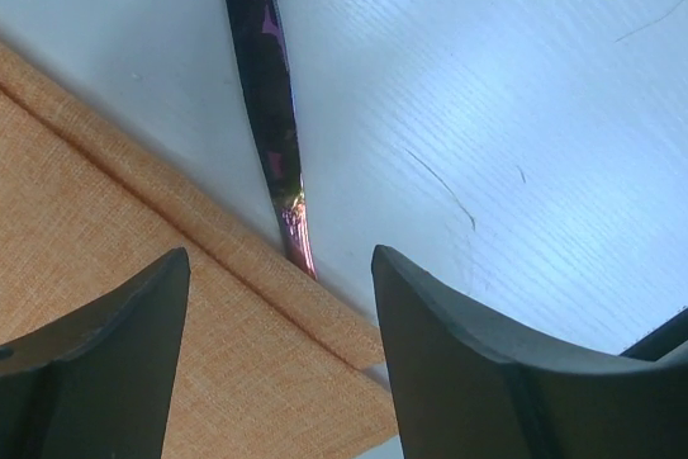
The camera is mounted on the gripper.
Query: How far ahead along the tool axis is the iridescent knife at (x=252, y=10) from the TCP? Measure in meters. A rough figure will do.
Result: 0.10 metres.
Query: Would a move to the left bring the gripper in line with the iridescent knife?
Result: yep
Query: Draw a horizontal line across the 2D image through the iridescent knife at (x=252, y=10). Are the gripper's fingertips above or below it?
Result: Below.
